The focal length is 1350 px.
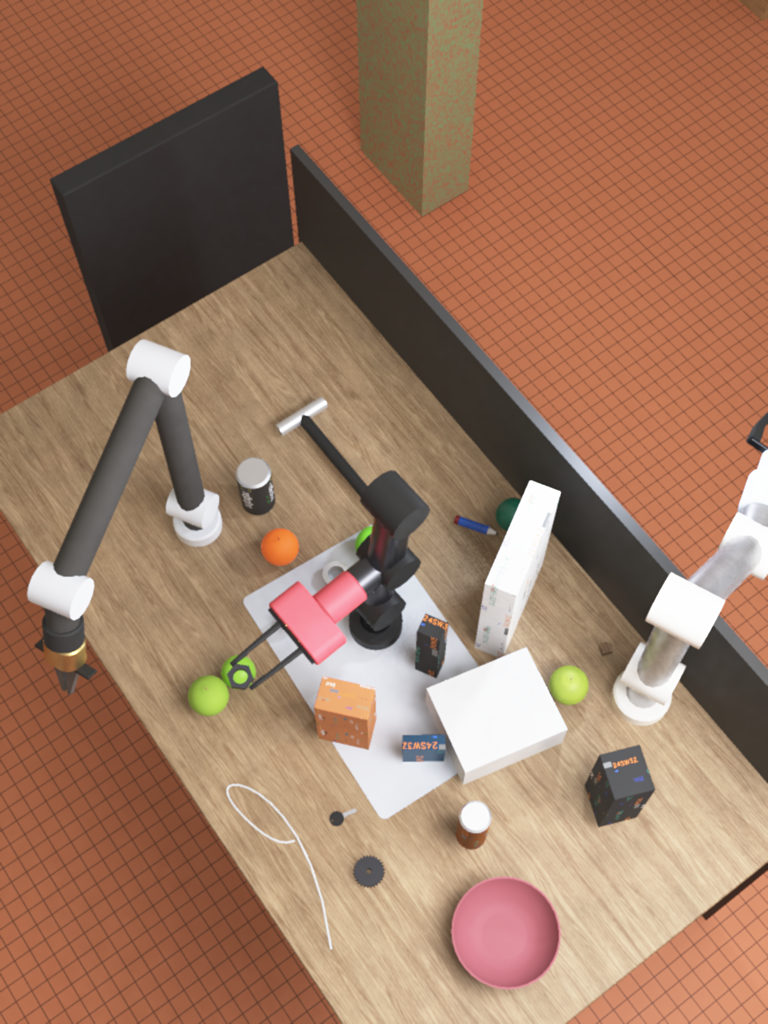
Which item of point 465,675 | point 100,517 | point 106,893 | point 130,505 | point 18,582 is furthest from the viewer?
point 18,582

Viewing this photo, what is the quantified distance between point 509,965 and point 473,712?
42.1cm

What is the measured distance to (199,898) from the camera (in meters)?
3.138

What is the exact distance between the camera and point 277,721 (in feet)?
7.968

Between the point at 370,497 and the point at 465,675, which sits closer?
the point at 370,497

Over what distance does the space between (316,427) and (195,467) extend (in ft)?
1.207

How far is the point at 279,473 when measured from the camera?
2.652m

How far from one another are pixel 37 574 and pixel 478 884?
2.905ft

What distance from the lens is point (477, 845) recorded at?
2298 millimetres

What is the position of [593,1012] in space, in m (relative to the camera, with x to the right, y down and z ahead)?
(0.469, 1.120, 3.025)

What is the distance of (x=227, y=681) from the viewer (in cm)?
241.9

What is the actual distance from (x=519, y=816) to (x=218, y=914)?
3.496 ft

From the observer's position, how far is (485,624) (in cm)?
237.1

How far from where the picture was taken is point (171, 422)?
87.03 inches

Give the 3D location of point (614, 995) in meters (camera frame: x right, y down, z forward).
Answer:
(0.519, 1.088, 3.040)

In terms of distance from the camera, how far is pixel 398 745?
2406mm

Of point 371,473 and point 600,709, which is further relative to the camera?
point 371,473

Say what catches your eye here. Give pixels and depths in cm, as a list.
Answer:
- hammer (321, 440): 265.6 cm
- can (255, 486): 250.4 cm
